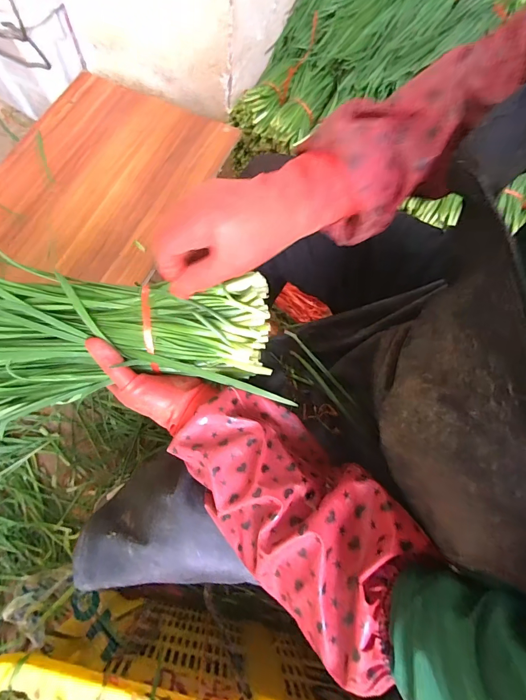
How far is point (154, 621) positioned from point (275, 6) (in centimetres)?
120.5

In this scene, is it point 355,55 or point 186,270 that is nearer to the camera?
point 186,270

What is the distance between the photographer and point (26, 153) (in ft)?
1.894

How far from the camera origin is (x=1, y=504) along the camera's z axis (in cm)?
67.7

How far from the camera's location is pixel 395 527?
0.905ft

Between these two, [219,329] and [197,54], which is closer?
[219,329]

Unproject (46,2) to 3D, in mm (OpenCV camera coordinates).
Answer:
(-457, -735, 642)

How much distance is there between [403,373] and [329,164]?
0.609ft

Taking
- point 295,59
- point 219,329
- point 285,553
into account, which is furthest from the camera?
point 295,59

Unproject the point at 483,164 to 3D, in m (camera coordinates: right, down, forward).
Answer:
(0.131, -0.116, 0.235)

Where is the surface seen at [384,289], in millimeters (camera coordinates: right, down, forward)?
(149, -81, 479)

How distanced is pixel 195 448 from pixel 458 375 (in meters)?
0.214

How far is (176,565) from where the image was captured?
1.066 feet

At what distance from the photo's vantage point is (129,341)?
1.081ft

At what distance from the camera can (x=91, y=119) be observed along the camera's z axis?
631 mm

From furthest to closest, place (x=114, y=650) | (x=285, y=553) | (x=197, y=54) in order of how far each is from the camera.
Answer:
(x=197, y=54) → (x=114, y=650) → (x=285, y=553)

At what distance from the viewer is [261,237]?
0.257 m

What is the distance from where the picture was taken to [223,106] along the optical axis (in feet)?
2.424

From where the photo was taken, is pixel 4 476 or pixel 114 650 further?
pixel 4 476

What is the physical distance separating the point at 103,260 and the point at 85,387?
295 mm

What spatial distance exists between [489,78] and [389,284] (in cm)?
23.9

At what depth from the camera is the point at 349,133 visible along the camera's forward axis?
25.5cm

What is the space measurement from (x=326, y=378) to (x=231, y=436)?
0.626 feet
